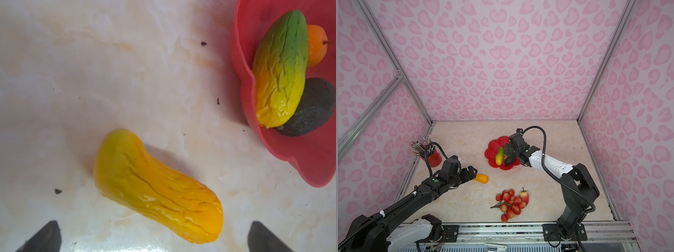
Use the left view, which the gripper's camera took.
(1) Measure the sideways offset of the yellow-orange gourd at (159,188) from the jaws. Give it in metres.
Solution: right 0.005
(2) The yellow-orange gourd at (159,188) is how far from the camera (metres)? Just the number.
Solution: 0.134
